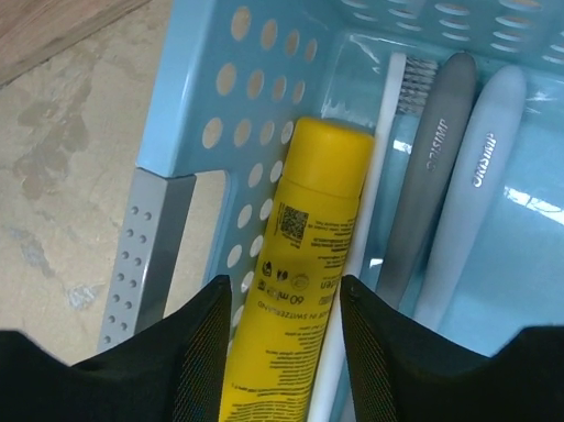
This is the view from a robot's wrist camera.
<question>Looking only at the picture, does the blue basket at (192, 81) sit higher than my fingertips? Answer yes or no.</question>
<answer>yes</answer>
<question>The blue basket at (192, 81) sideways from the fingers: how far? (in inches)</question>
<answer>left: 0.8</answer>
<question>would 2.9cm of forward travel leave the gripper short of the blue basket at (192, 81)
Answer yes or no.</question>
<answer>no</answer>
